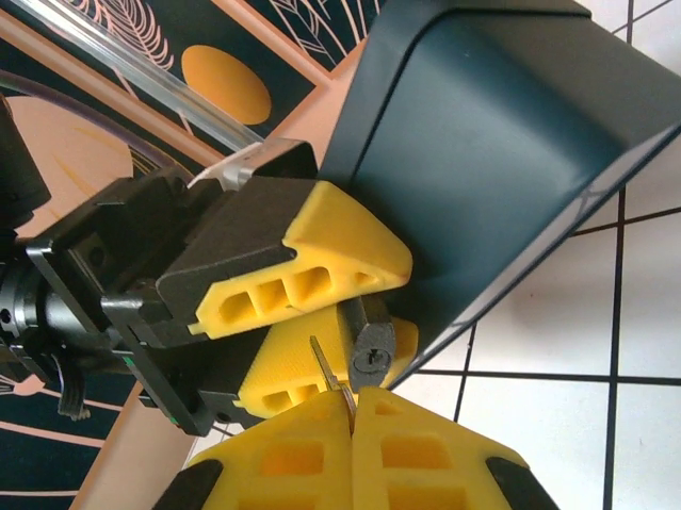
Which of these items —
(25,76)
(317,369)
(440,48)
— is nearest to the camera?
(440,48)

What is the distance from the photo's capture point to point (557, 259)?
0.933ft

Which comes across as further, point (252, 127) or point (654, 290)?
point (252, 127)

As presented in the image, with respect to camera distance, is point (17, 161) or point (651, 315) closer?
point (17, 161)

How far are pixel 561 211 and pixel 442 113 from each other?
0.134 feet

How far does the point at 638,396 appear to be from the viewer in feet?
0.673

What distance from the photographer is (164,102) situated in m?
0.807

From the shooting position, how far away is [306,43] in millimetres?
635

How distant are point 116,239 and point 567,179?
12.8cm

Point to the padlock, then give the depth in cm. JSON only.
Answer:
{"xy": [373, 348], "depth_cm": 12.3}

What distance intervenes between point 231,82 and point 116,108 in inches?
8.53

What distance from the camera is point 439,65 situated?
0.113 metres

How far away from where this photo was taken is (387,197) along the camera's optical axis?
5.52 inches

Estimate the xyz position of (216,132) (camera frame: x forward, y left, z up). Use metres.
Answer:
(0.839, 0.246, 0.244)

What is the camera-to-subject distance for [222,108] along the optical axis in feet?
2.710

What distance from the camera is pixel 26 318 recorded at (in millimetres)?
148

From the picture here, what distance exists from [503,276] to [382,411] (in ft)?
0.222

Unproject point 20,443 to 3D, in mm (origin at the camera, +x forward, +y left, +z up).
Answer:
(595, 459, -271)
